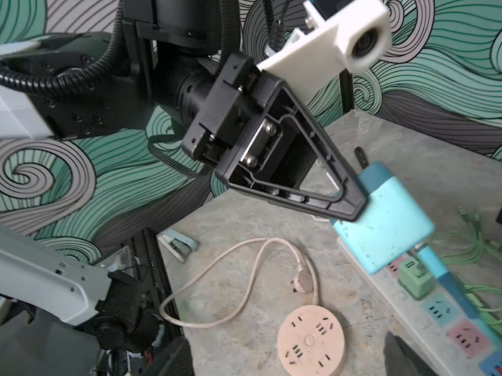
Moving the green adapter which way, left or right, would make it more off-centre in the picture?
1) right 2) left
1
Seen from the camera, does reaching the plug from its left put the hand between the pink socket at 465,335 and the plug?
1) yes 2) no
2
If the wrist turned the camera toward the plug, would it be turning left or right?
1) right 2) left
1
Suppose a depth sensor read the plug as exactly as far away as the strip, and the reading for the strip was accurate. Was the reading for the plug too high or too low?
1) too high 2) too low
1
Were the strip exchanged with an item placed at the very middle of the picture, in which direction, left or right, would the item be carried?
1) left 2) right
2
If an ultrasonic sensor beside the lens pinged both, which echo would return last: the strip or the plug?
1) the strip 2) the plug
1
